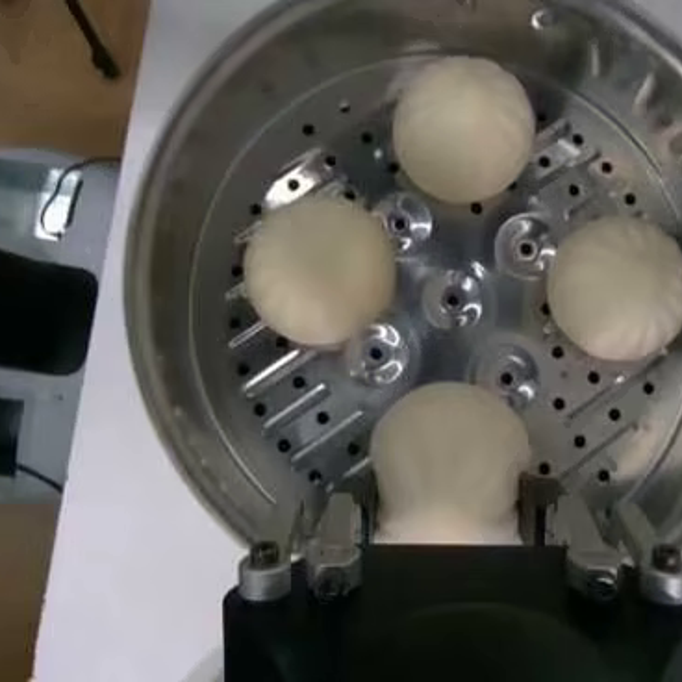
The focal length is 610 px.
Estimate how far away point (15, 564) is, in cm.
113.1
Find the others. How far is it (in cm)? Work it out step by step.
Pixel: (321, 269)
Opposite edges: (243, 270), (395, 270)
Span in the image = 395 - 243 = 152 px
Real span: about 7.5 cm
Depth = focal length * real span / span in the image = 610 * 7.5 / 152 = 30.1 cm
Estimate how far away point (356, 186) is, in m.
0.338
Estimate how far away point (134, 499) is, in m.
0.451
